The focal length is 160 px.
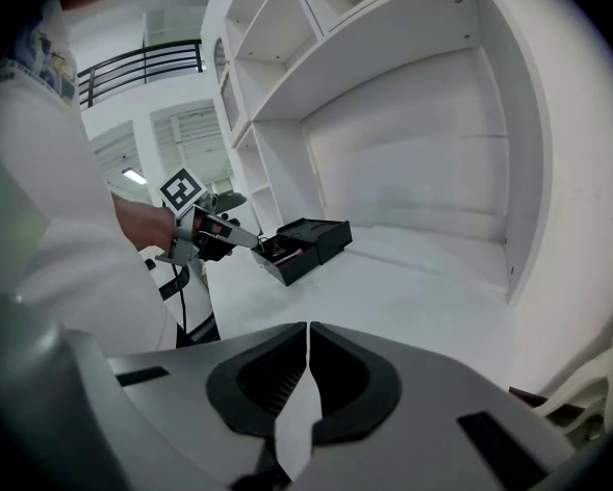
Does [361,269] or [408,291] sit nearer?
[408,291]

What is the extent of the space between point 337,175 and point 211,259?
1.812 feet

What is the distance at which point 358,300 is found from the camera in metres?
0.275

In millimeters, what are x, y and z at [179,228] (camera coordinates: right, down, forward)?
(-198, -28, 209)

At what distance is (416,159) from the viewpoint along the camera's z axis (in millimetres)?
362

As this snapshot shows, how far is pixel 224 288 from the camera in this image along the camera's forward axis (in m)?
0.442

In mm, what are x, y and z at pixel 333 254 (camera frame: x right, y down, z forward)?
(77, 25, 445)

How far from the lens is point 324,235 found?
0.414 metres

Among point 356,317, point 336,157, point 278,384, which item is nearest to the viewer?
point 278,384

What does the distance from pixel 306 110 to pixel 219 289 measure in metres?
0.726

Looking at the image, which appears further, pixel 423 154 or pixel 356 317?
pixel 423 154

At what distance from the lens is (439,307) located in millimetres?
199

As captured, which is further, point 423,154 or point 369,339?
point 423,154

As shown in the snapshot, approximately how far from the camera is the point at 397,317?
0.215 m

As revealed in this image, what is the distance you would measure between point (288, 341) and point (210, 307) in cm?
142.6

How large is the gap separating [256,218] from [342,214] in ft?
2.736

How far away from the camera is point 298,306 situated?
1.001ft

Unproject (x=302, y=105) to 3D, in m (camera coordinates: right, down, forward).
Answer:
(-0.019, -0.509, 0.469)

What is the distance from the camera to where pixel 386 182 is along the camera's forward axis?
46.8cm

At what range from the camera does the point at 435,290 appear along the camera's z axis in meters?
0.230

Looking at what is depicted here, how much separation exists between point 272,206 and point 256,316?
2.285 feet

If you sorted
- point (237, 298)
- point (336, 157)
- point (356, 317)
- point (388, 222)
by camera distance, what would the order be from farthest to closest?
point (336, 157) > point (388, 222) > point (237, 298) > point (356, 317)

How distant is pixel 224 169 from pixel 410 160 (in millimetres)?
5190
